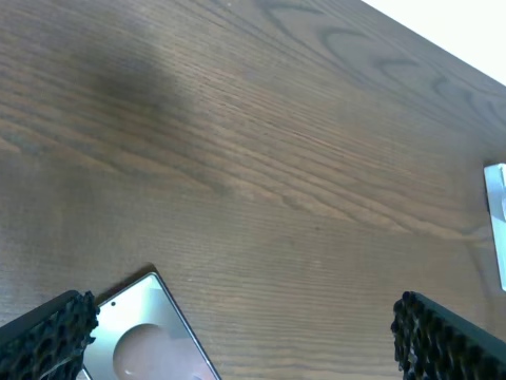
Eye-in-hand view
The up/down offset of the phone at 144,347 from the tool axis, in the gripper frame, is 0.158m down.
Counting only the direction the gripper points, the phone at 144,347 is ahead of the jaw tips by 0.116m.
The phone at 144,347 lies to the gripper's left.
